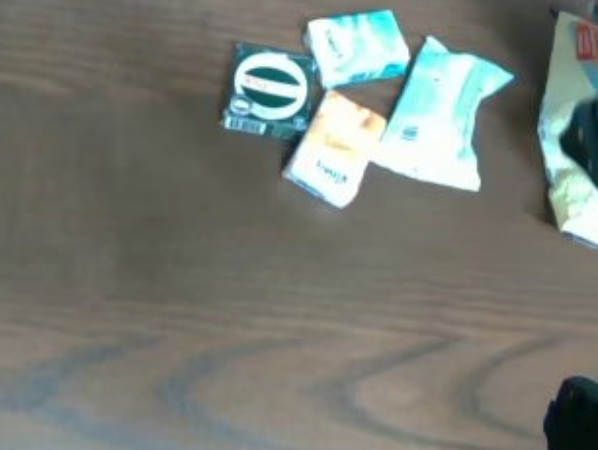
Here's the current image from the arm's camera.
How wide is the teal packet at column 358, row 45, so I know how far to open the claw? Report lengths in meters. Reply in plain English. Answer: 0.053 m or so.
Need depth of the teal packet at column 358, row 45 from the camera. Report lengths in meters. Reply in plain English. Answer: That's 0.495 m.
longest dimension the teal packet at column 358, row 45
Report lengths in meters. Reply in plain English. Answer: Estimated 0.075 m.
